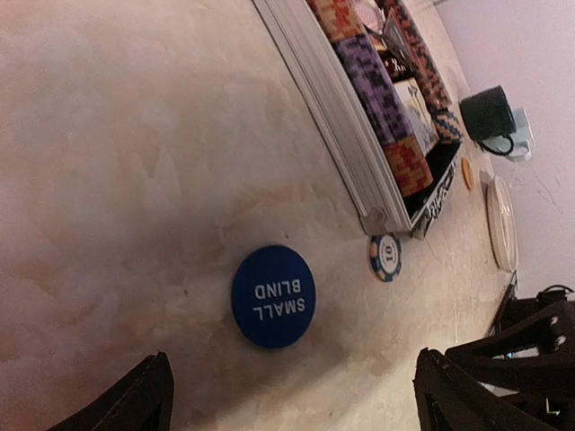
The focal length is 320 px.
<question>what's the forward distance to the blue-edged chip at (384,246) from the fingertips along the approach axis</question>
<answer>0.120 m ahead.</answer>
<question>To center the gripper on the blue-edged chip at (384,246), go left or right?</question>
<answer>Pretty sure it's right.</answer>
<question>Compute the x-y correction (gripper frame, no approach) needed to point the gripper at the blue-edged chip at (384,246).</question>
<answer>Go 0.065 m right and 0.025 m down.</answer>
